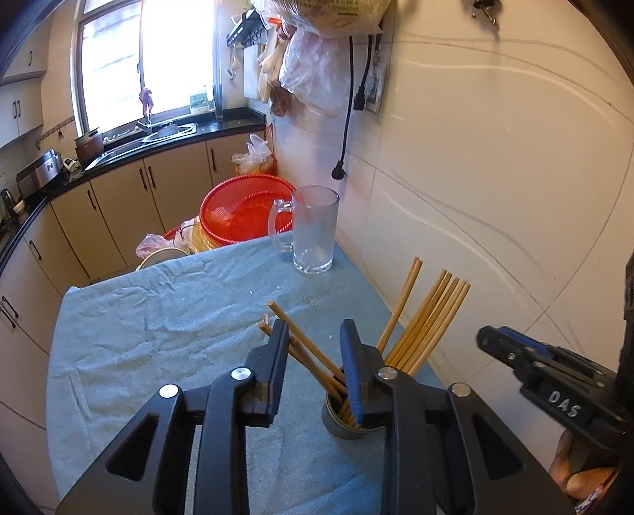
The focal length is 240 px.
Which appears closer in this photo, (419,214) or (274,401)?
(274,401)

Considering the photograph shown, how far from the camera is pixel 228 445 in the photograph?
50 millimetres

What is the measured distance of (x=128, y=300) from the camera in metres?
0.380

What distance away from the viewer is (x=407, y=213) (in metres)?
0.465

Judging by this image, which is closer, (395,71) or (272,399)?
(272,399)

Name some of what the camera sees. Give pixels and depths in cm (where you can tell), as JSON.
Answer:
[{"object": "frosted glass mug", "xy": [315, 230]}, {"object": "wooden chopsticks", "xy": [420, 321], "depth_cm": 21.1}, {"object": "blue cloth", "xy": [159, 317], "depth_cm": 36.5}, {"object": "small round metal cup", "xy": [343, 416], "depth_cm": 20.8}]

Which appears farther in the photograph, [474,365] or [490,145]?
[474,365]

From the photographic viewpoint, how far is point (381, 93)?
1.303 feet

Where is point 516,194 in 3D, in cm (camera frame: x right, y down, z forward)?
(27.9, -9.6, 23.9)

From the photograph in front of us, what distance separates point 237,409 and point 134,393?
0.349m

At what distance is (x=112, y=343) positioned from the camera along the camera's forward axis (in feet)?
1.009

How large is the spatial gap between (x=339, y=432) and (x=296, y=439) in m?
0.066

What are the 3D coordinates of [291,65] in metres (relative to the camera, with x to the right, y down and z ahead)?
(-0.053, -0.458, 0.421)

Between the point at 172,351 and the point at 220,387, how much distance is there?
33.2 cm

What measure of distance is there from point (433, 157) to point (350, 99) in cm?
25.9

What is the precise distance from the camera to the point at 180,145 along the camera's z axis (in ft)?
3.413

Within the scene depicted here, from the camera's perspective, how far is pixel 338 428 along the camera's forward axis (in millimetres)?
218

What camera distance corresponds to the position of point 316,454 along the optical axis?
0.782ft
